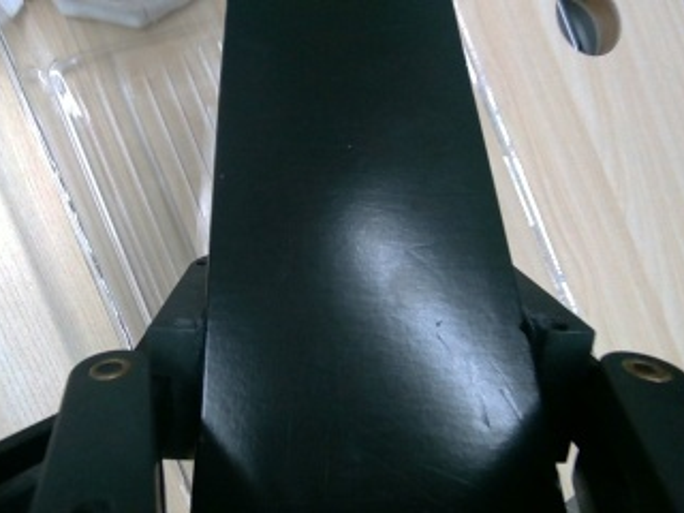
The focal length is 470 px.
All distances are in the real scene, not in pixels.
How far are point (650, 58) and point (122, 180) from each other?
13.18 inches

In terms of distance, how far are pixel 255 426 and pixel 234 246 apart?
0.094 feet

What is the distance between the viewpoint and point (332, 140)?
85 millimetres

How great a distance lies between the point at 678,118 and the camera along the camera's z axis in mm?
319

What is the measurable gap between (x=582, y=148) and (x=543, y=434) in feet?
0.876

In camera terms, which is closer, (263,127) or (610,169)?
(263,127)

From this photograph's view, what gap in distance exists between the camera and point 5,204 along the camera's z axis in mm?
192

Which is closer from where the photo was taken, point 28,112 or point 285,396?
point 285,396

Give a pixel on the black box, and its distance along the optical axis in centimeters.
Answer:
(355, 246), 7.8 centimeters

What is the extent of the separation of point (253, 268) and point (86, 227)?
0.532 feet

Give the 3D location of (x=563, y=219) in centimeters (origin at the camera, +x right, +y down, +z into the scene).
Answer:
(12.9, -2.2, 28.3)

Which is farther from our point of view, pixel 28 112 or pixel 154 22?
pixel 154 22

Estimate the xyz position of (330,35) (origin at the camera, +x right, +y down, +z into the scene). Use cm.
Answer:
(-0.3, -4.5, 9.4)

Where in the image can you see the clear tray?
[118,169]

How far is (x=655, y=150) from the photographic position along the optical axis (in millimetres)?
310

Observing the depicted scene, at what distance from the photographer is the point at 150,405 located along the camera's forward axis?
6.0cm

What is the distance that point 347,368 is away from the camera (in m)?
0.070

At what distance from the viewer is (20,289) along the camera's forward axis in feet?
0.626

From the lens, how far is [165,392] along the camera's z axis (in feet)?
0.237
